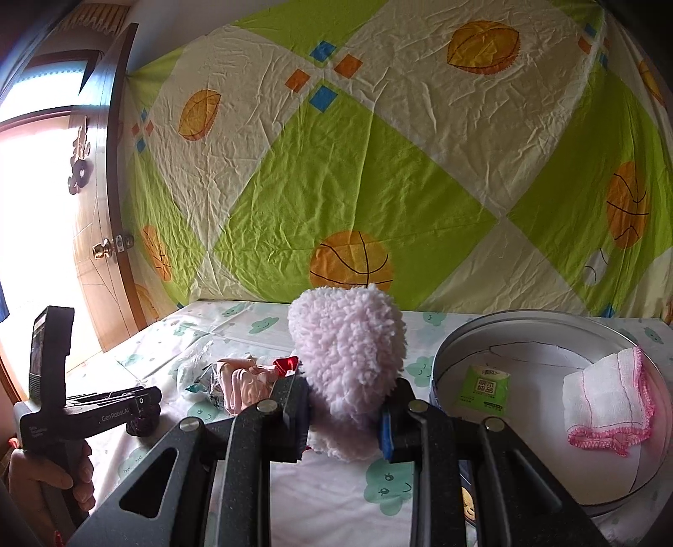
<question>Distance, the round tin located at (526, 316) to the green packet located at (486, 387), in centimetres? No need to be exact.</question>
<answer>13 cm.</answer>
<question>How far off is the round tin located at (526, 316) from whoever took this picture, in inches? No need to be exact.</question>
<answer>10 in.</answer>
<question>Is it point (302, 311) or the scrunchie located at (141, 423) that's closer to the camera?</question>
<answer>Point (302, 311).</answer>
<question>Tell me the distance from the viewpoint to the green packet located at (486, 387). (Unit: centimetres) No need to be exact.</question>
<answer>20 cm.</answer>
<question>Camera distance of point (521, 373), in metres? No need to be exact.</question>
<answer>0.24 m.</answer>
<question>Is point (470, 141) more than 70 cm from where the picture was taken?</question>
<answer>No.</answer>
